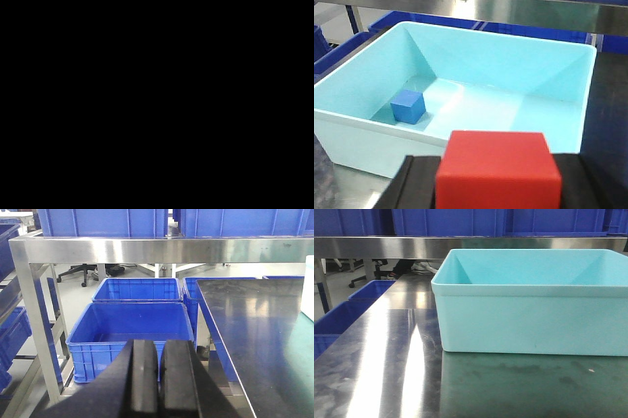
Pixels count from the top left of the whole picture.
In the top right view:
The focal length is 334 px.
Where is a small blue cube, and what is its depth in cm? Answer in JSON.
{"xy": [406, 106], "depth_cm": 47.4}
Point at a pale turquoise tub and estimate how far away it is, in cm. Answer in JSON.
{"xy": [359, 141], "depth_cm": 37.9}
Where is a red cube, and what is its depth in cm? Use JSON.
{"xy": [497, 195], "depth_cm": 8.8}
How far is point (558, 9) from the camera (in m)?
0.629
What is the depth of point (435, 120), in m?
0.498
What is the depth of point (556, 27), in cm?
65.0
